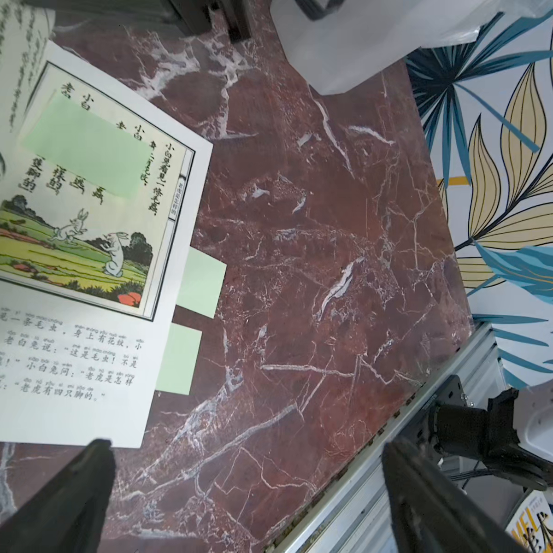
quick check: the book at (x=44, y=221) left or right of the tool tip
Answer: left
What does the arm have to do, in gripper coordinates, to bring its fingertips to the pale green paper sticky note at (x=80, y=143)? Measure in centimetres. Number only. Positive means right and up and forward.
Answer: (-13.0, 6.5, 19.7)
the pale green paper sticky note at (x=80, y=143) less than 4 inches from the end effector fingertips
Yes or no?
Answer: No
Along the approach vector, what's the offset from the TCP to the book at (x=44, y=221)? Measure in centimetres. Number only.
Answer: 15.1
